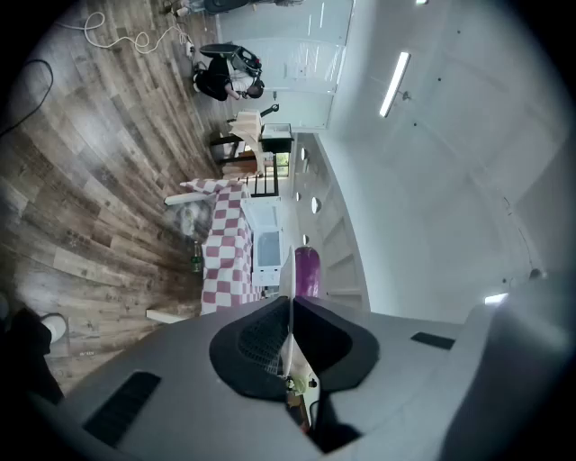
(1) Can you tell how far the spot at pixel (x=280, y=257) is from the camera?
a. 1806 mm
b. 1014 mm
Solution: b.
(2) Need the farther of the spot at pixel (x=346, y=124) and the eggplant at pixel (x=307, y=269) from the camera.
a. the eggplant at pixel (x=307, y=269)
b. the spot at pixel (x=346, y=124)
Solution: b.
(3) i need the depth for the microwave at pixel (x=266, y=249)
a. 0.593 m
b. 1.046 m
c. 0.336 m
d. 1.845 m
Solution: b.
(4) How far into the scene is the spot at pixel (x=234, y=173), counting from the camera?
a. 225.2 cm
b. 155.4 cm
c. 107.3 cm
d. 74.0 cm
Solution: a.
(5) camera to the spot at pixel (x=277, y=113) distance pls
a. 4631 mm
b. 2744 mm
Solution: b.
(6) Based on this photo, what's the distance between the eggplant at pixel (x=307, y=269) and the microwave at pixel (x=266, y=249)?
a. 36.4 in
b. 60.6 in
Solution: a.
